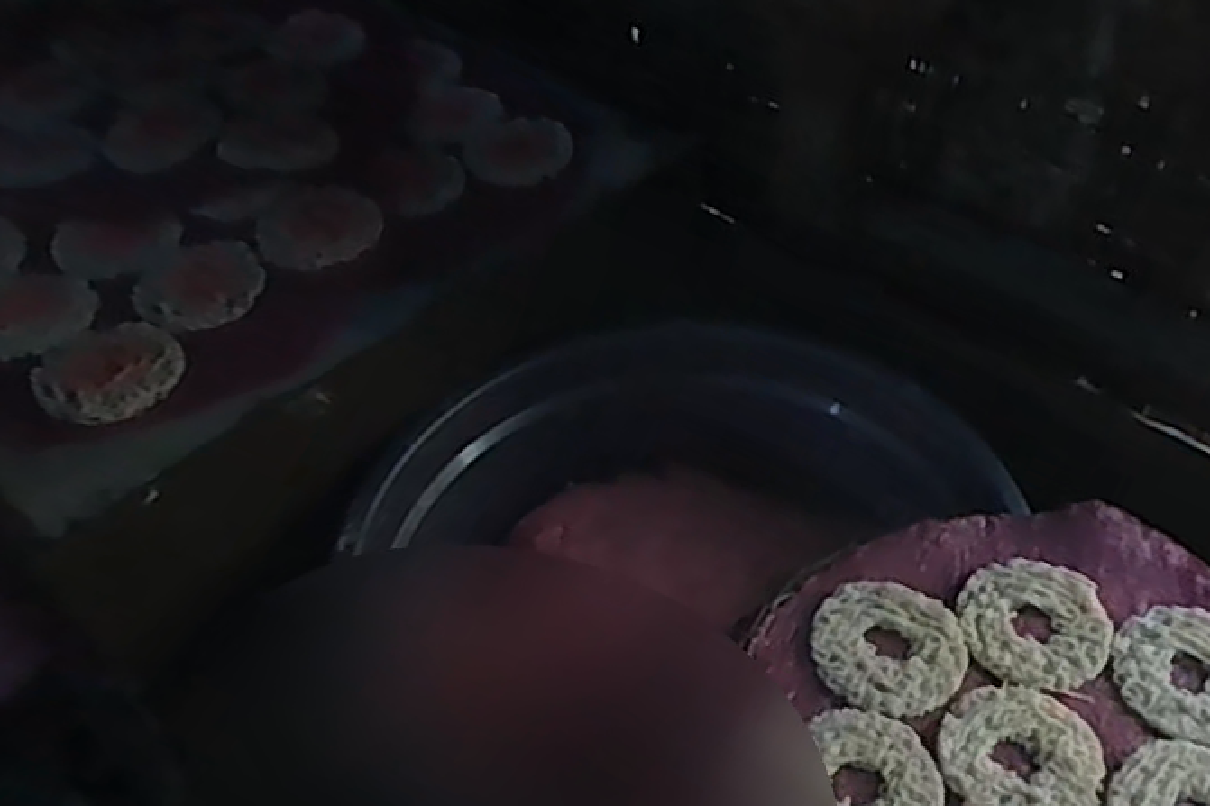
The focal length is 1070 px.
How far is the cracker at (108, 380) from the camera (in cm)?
62.4
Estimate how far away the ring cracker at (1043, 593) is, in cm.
59.2
